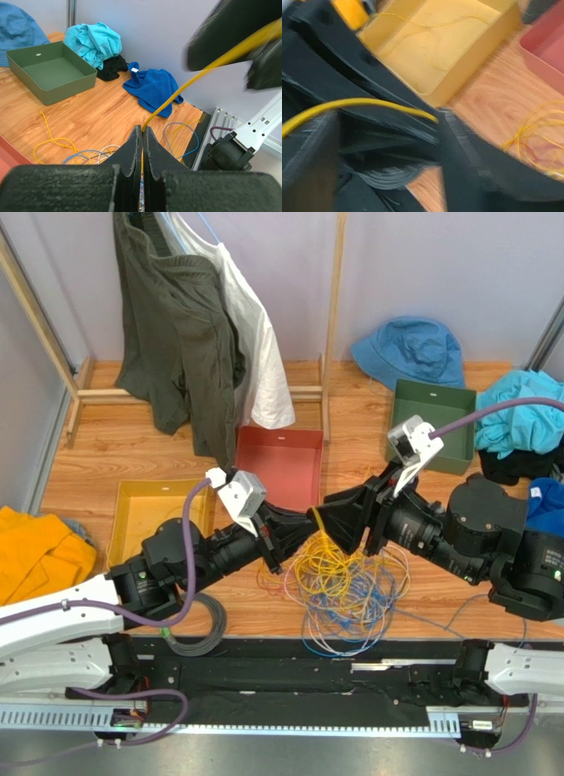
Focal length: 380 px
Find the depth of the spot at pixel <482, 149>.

100 millimetres.

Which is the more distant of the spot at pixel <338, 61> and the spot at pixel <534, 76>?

The spot at pixel <534, 76>.

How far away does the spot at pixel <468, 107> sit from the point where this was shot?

572 millimetres.

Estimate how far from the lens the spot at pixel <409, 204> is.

548 millimetres.

